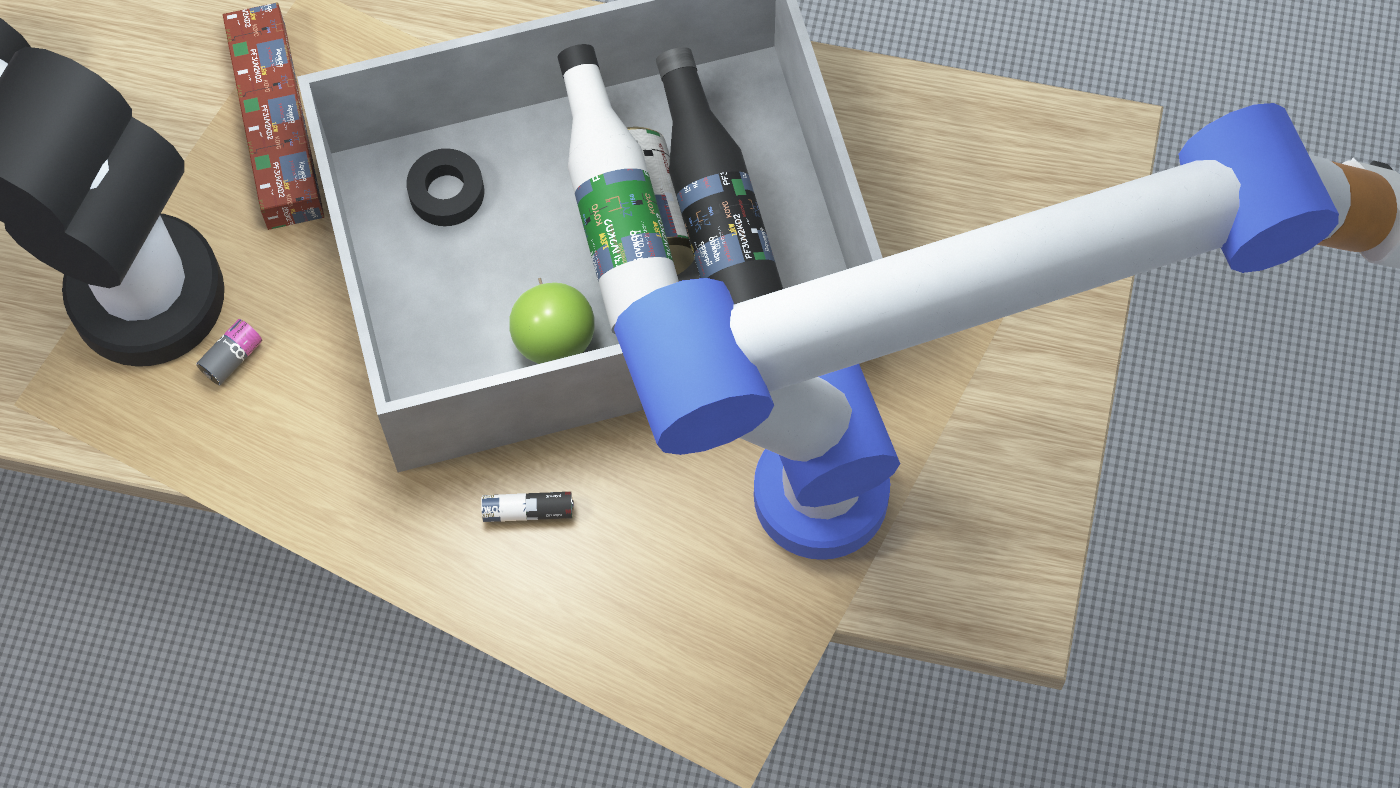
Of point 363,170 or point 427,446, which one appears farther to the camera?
point 363,170

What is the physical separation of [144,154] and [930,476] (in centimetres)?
65.0

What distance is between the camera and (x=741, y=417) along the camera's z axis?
159.2 centimetres

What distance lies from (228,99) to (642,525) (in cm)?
52.1

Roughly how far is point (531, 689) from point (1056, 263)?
1131mm

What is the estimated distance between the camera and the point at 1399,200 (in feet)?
5.839

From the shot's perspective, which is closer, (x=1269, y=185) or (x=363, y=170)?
(x=1269, y=185)

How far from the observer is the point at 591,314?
6.357 feet

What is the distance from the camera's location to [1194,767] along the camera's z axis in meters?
2.560

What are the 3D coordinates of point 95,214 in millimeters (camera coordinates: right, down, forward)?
(-439, -130, 1784)

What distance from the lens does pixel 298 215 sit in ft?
6.604

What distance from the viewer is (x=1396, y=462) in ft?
8.823

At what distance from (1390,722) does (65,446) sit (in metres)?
1.412

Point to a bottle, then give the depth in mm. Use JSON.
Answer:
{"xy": [714, 188], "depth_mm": 1916}

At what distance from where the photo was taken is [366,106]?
6.544 feet

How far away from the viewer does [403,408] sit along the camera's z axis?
1.831 metres

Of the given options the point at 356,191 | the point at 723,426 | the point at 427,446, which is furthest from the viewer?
the point at 356,191

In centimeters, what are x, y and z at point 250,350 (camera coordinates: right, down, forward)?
(-36.0, -3.5, 196.6)
